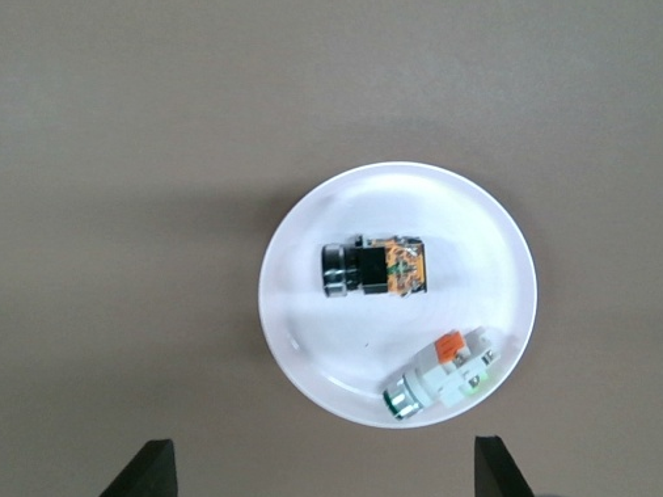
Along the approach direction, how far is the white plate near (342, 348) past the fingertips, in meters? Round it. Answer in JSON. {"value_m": 0.20}
